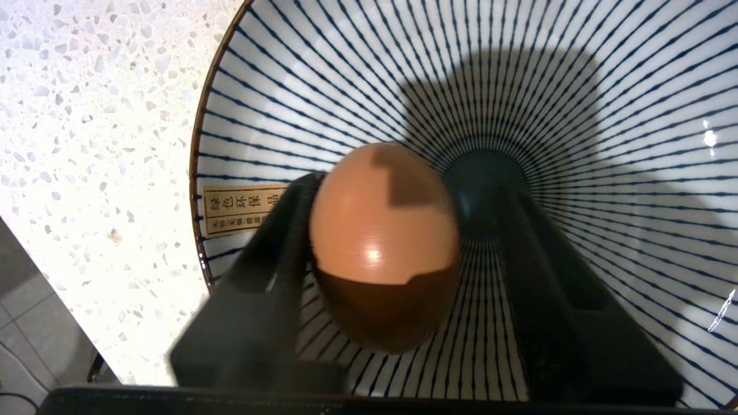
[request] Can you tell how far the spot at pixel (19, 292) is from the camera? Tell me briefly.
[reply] 1.006 metres.
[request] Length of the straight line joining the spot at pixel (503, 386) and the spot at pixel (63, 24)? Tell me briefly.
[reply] 0.197 metres or so.
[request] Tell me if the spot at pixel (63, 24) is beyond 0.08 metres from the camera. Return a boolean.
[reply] true
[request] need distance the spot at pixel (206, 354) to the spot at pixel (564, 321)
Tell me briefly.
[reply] Just about 0.068 metres.
